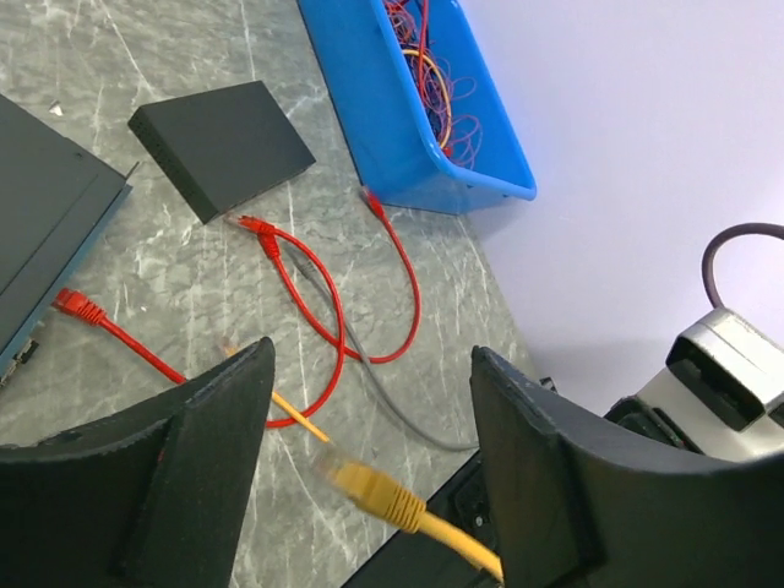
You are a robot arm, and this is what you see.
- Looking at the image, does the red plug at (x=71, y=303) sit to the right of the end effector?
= No.
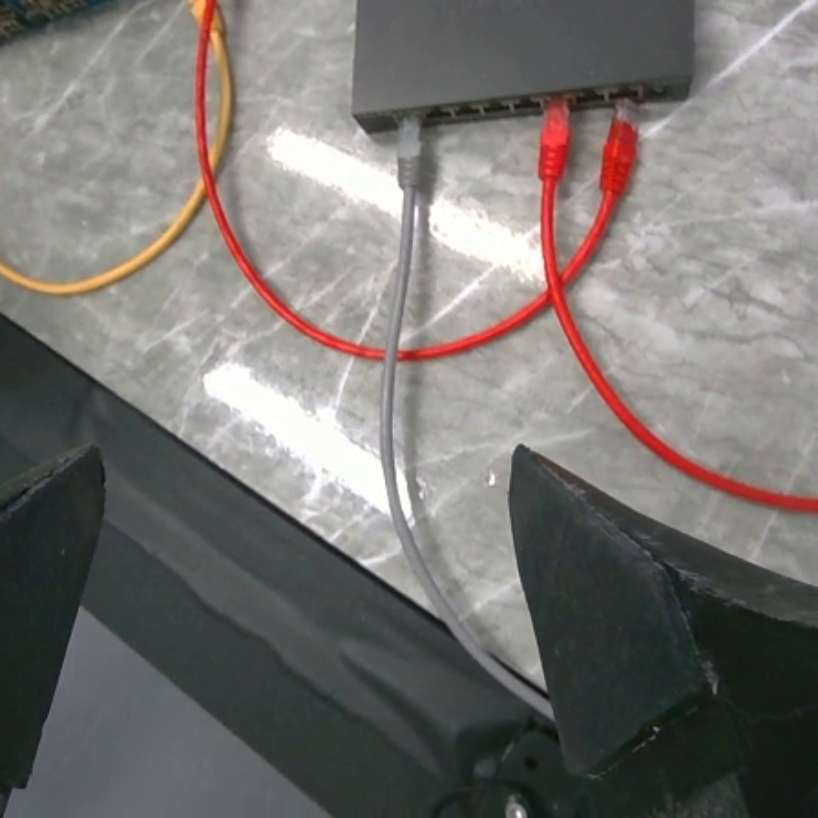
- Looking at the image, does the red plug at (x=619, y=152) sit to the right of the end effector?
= Yes.
